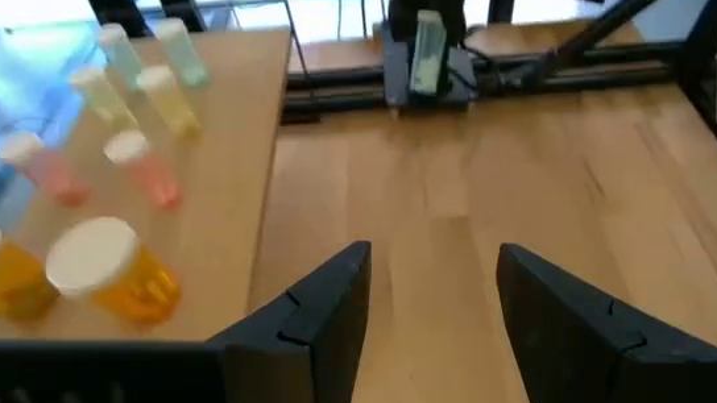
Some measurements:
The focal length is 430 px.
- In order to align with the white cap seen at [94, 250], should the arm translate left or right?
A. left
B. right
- A
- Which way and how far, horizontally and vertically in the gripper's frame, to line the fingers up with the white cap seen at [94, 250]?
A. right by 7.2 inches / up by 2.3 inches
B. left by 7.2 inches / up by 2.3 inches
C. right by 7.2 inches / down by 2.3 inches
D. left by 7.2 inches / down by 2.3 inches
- D
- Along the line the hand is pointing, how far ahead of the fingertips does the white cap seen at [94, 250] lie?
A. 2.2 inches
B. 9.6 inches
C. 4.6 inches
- C
